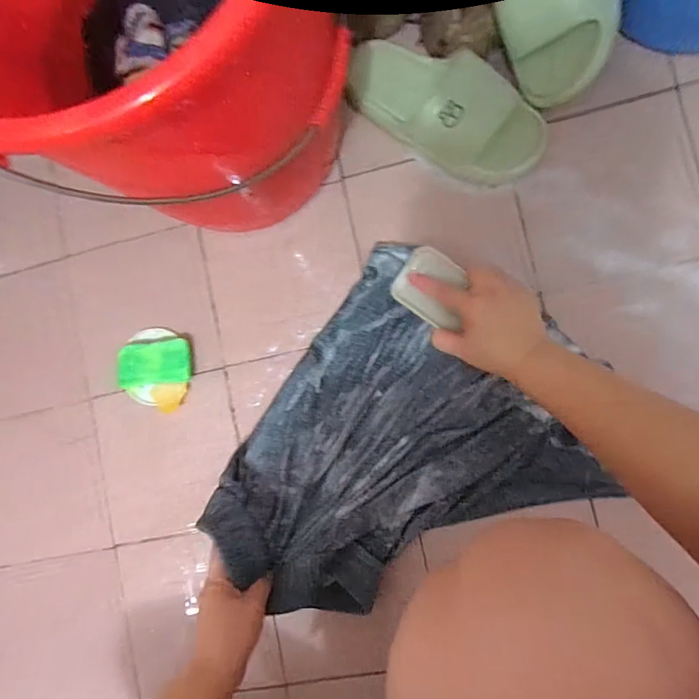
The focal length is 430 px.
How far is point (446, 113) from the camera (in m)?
0.477
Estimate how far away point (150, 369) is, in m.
0.566
